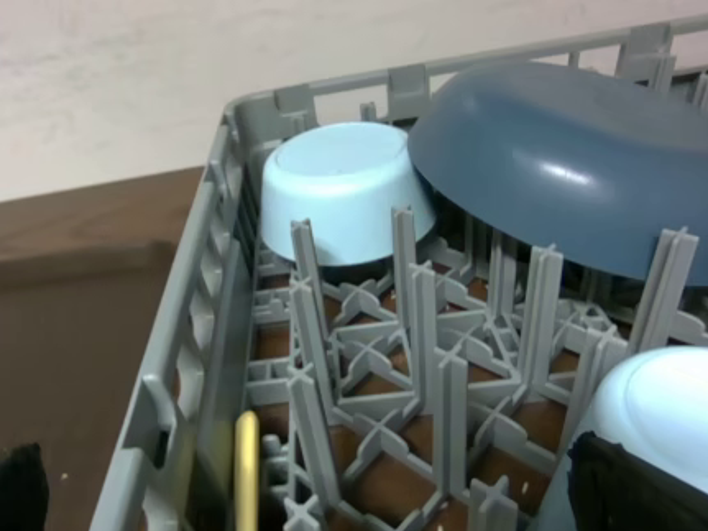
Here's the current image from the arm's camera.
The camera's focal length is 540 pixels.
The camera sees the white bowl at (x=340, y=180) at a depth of 30.4 centimeters.
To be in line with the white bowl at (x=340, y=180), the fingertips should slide 2.3 centimeters right.
